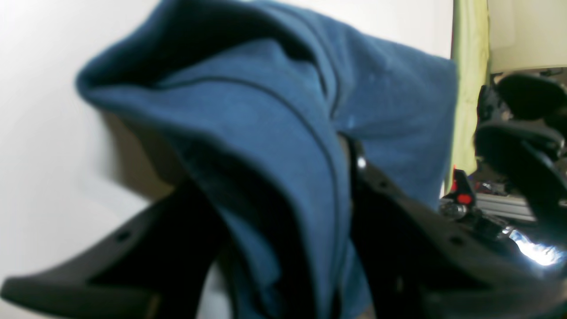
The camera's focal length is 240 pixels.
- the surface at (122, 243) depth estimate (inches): 2.2
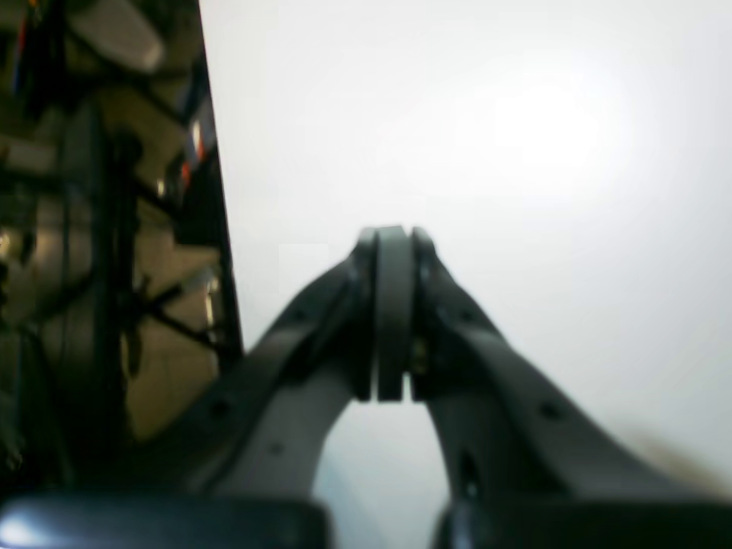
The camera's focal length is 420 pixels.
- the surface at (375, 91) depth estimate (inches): 13.0
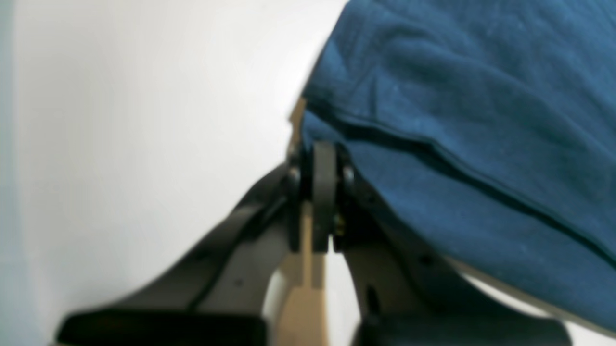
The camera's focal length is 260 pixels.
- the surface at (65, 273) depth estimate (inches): 4.0
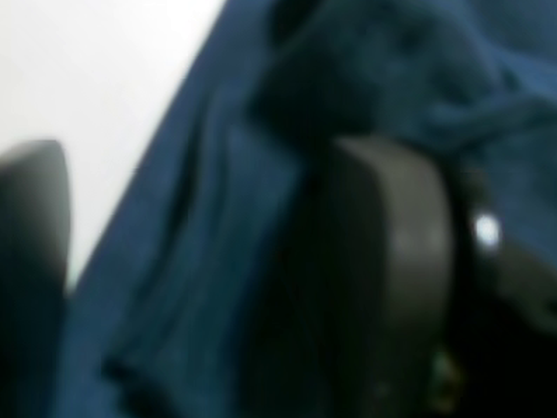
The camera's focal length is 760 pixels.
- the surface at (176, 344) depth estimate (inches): 4.4
